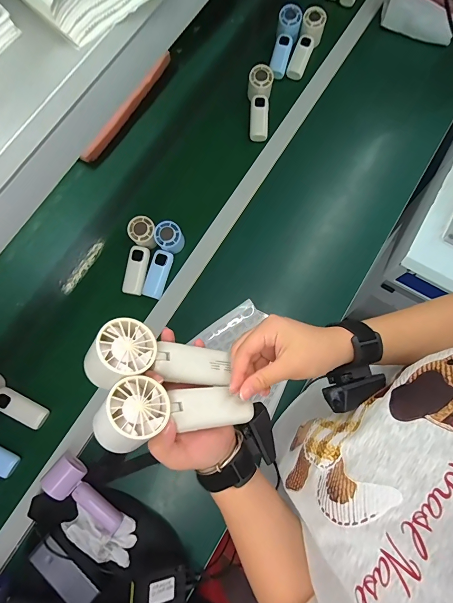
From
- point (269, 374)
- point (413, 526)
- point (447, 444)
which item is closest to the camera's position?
point (413, 526)

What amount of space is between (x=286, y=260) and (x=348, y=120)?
39.0cm

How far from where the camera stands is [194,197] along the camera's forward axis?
897mm

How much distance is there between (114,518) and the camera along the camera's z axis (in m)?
0.52

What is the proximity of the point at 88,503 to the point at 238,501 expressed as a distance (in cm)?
33.7

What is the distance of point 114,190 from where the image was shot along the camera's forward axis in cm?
78.1

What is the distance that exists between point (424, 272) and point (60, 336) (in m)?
0.76

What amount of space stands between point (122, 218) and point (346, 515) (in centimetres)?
76.6

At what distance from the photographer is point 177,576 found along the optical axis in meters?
0.49

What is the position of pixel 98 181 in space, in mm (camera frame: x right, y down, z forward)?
(-296, -274, 756)

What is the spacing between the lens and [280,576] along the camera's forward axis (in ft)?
0.99

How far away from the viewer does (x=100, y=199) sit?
76.4 centimetres

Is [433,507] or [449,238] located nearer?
[433,507]

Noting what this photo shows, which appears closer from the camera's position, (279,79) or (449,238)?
(449,238)

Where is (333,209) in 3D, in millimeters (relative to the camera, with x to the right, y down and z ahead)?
(241, -206, 744)

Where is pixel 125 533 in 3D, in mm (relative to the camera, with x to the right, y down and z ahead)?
(-175, 402, 531)

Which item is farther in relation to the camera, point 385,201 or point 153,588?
point 385,201

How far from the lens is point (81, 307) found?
67.5 cm

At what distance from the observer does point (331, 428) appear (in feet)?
1.15

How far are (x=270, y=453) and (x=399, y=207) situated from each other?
2.070ft

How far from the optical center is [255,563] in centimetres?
31.3

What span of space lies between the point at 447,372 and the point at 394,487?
106 mm

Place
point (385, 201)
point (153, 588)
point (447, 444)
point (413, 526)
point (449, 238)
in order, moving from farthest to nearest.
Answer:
point (385, 201)
point (449, 238)
point (153, 588)
point (447, 444)
point (413, 526)
